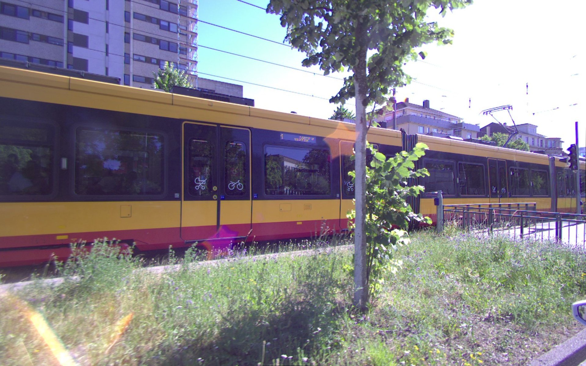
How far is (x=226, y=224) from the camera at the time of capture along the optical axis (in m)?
6.57

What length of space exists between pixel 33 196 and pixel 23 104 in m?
1.45

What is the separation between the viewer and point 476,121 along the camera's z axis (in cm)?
6344

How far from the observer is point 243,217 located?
22.2 ft

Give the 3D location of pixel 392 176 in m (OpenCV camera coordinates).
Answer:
(1.08, -0.10, 3.34)

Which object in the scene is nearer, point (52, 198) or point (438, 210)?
point (52, 198)

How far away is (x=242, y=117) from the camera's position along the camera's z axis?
6.84 m

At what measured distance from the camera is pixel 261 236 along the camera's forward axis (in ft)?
23.3

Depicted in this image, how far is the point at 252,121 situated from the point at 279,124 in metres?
0.71

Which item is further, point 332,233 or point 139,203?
point 332,233

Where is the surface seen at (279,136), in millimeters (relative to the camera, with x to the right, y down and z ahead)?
(-391, -1154, 7406)

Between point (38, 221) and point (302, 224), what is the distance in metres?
5.14

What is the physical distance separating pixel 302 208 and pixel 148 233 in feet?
11.6

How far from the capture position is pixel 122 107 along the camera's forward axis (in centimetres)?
559

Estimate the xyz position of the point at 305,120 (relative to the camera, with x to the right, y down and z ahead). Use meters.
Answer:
(0.27, -1.61, 7.72)

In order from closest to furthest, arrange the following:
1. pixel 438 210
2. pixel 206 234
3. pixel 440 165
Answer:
1. pixel 206 234
2. pixel 438 210
3. pixel 440 165

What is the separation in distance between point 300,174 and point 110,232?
4.23 meters

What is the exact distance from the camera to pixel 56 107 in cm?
507

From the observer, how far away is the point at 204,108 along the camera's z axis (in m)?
6.36

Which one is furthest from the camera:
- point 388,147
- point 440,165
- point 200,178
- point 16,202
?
point 440,165

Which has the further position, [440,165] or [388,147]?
[440,165]

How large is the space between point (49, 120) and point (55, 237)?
6.16 ft

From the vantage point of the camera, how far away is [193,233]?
6.20 metres
